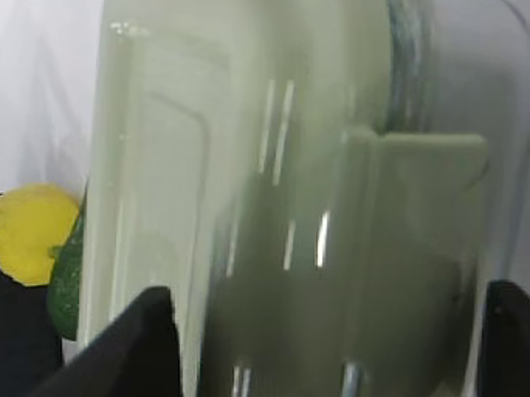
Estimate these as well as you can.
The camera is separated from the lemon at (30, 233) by 15 in.
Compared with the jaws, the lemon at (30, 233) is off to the left.
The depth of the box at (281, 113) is 4 in.
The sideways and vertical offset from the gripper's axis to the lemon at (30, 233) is 5 in left and 4 in down.
